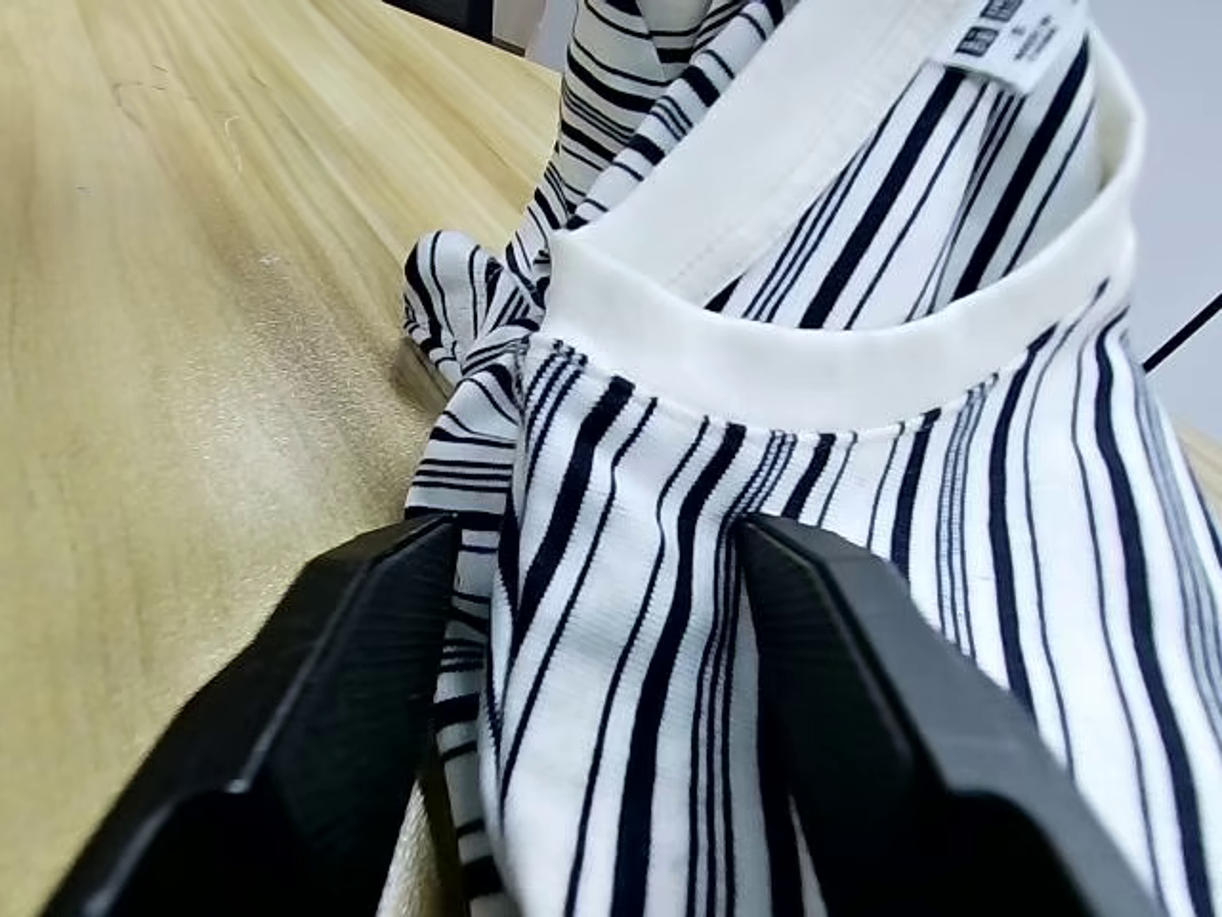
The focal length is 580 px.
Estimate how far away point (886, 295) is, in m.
0.106
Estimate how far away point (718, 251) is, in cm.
10.3
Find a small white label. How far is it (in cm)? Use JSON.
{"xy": [1007, 39], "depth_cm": 10.1}
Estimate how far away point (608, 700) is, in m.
0.084
